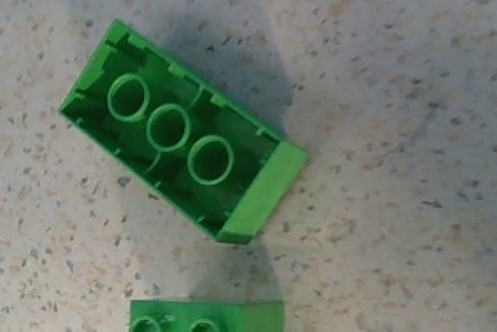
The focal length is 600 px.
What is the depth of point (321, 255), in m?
0.169
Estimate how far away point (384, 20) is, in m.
0.168
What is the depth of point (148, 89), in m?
0.164
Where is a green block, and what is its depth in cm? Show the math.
Location: (203, 152)
Edge pixels: (83, 70), (275, 206)
Size in pixels = √((275 − 83)² + (206 − 70)²) = 235 px
Actual size ≈ 6.7 cm
Distance from the camera = focal length × actual size ÷ size in pixels = 600 × 6.7 ÷ 235 = 17.1 cm
